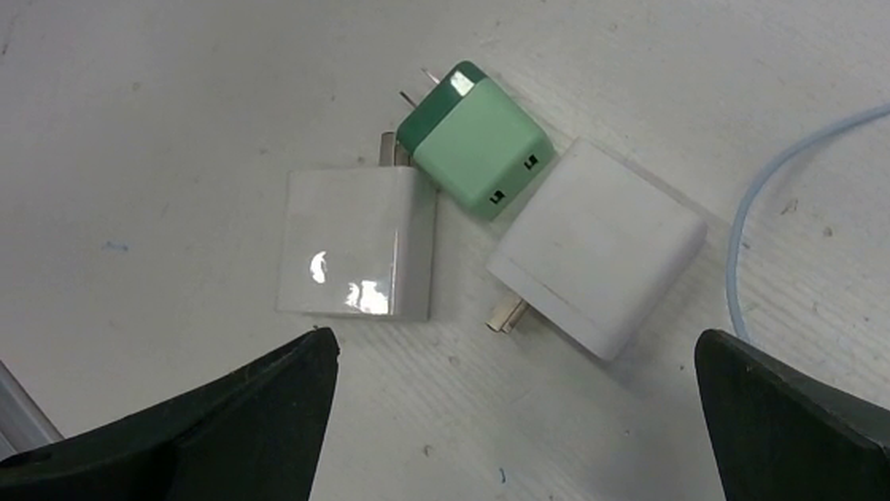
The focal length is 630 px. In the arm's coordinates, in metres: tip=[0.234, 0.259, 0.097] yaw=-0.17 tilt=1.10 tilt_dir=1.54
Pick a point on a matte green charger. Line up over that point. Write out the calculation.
Matte green charger: at (468, 134)
Where the gripper would land: (579, 364)
Offset right in the image ~ -0.033 m
Offset up in the image ~ 0.081 m
Image right, in the arm's axes = (cos(yaw), sin(yaw)) = (cos(-0.17), sin(-0.17)) = (0.986, -0.169)
Image up, in the arm's axes = (-sin(yaw), cos(yaw)) = (0.169, 0.986)
Move = offset right * image right + offset up * image up = -0.033 * (0.986, -0.169) + 0.081 * (0.169, 0.986) = (-0.019, 0.085) m
New position = tip + move = (0.234, 0.259) + (-0.019, 0.085) = (0.215, 0.344) m
Length of the move = sqrt((-0.019)**2 + 0.085**2) = 0.087 m
Lined up to begin with (within 0.02 m)? 0.087 >= 0.02, so no
